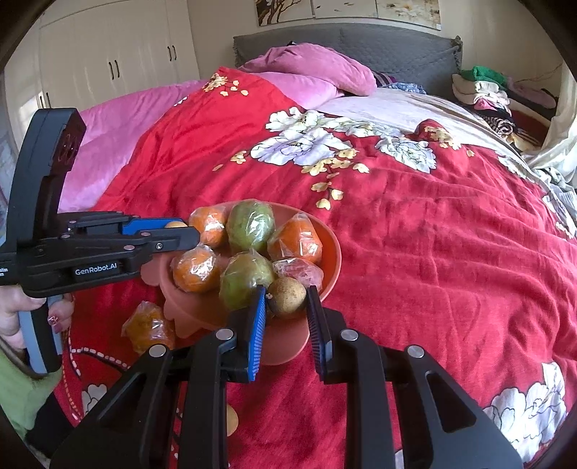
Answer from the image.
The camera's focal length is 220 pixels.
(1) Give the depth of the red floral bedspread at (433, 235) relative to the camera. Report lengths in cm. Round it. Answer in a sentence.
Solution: The red floral bedspread at (433, 235) sits about 17 cm away.
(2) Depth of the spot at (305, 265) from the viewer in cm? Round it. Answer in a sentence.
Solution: The spot at (305, 265) sits about 14 cm away.
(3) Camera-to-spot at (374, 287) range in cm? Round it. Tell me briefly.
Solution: Roughly 15 cm from the viewpoint.
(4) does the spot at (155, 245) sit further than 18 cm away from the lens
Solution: no
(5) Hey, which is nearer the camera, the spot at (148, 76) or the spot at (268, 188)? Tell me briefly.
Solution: The spot at (268, 188), I think.
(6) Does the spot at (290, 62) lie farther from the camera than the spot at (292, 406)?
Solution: yes
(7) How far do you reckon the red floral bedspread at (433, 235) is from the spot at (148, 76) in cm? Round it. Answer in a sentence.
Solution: They're about 271 cm apart.
